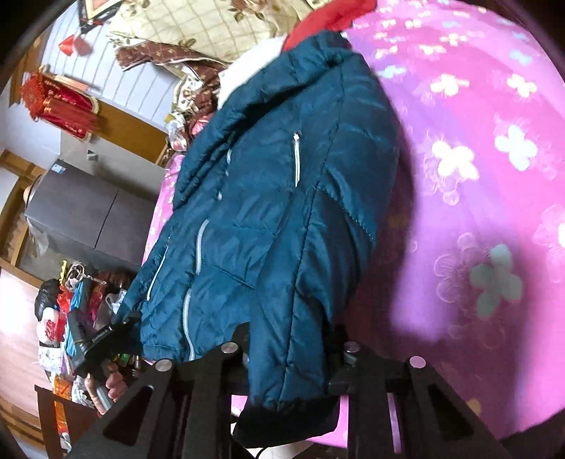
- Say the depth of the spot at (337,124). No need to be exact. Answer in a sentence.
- Measured from the camera, the spot at (337,124) is 0.14 m away.
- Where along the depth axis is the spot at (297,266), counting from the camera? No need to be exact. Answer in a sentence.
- Looking through the camera, the spot at (297,266) is about 0.09 m away.
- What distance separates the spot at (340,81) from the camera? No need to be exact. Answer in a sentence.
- Looking through the camera, the spot at (340,81) is about 0.18 m away.
